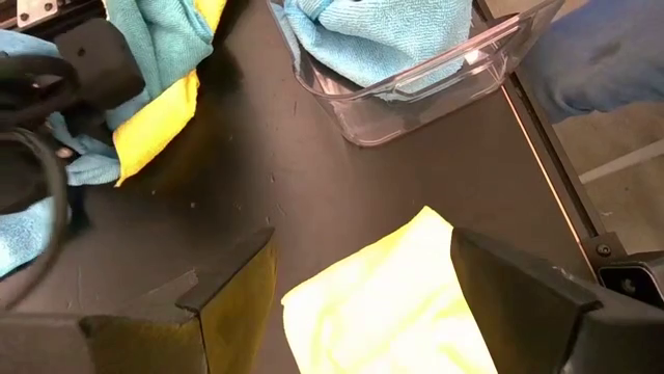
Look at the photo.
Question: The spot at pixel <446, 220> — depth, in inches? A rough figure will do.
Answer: 10 in.

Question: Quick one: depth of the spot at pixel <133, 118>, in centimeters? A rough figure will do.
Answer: 28 cm.

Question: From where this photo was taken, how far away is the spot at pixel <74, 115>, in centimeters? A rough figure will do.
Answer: 24 cm.

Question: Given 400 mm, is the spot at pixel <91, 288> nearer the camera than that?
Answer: Yep.

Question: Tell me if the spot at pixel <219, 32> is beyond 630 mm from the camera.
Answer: Nope.

